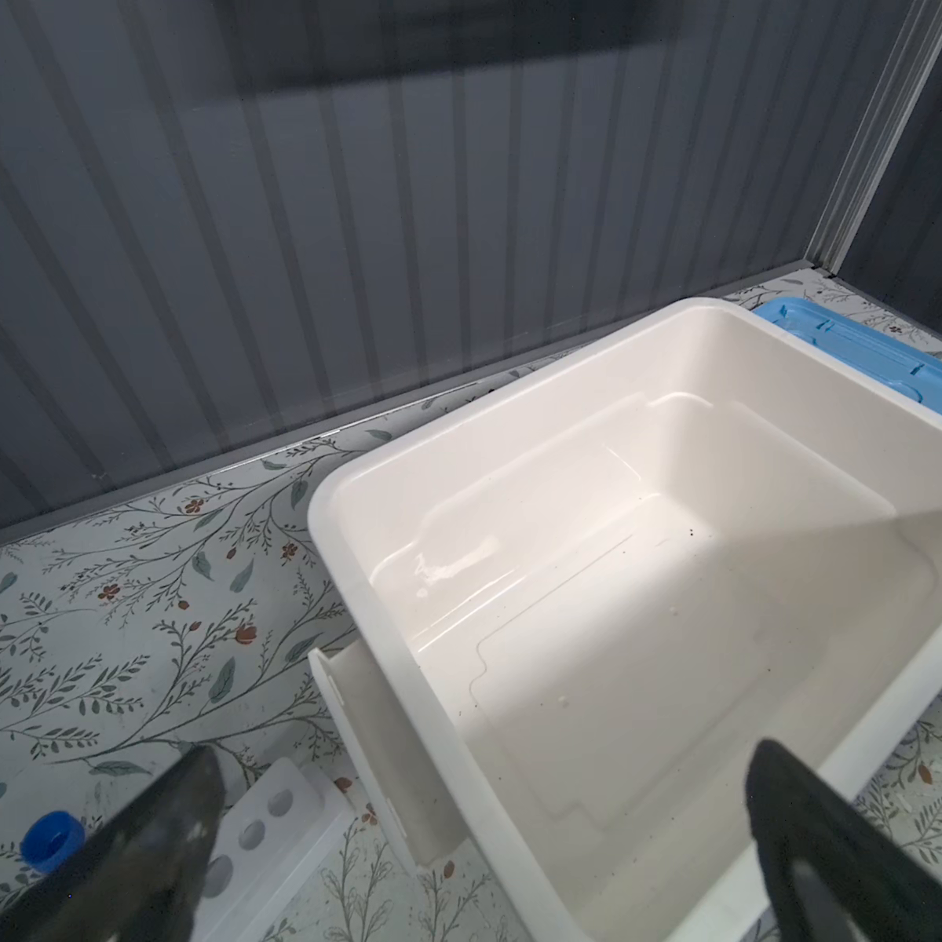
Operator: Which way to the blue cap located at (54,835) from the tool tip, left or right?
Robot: Left.
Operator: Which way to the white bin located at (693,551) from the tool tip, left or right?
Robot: Right.
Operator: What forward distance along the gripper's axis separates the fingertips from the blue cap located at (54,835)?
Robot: 4.9 centimetres.
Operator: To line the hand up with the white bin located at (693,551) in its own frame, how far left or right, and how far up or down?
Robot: Right 18.3 centimetres, down 16.9 centimetres.
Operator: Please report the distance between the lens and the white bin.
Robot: 44.6 centimetres.
